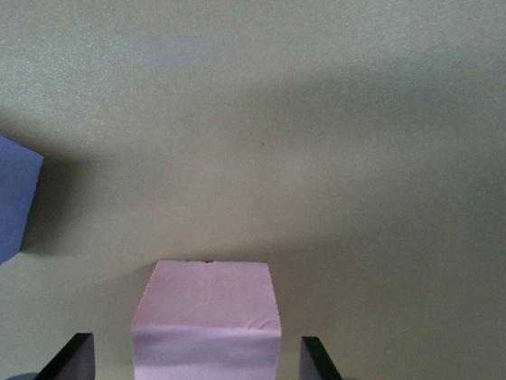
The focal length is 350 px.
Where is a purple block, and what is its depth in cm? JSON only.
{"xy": [208, 326], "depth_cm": 13.5}
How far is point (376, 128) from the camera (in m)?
0.17
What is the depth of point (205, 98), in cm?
16.8
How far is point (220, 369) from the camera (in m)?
0.14
